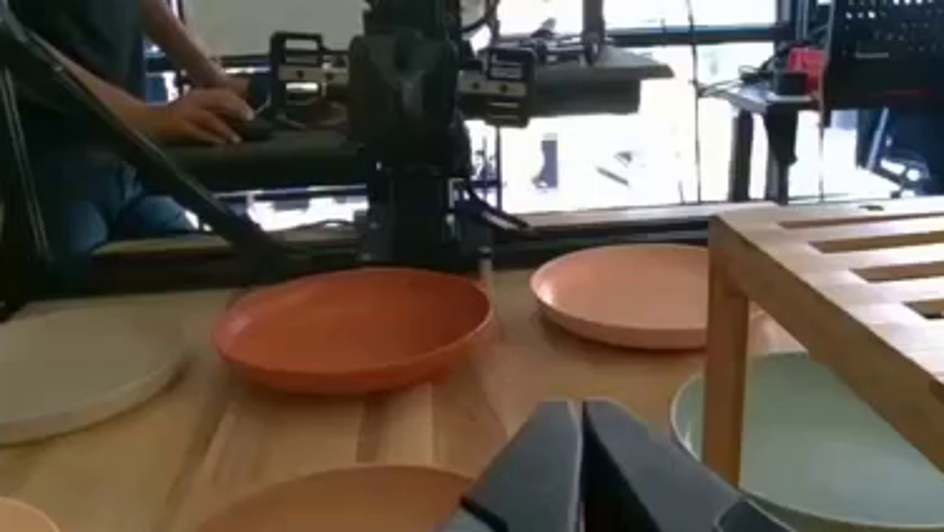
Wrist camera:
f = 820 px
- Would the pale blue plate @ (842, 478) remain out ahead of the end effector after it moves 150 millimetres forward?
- Yep.
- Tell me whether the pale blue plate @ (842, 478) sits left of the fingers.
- Nope.
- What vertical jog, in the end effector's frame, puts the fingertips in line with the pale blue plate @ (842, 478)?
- 185 millimetres down.
